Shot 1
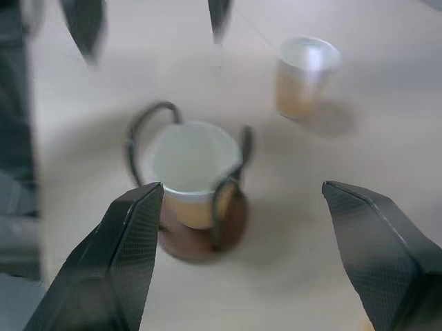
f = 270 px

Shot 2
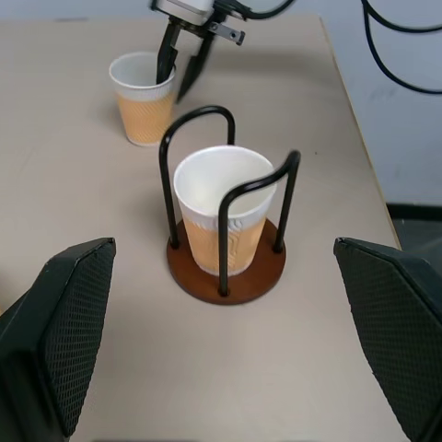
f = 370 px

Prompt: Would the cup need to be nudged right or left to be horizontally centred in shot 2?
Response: Right.

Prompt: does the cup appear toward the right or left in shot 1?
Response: Right.

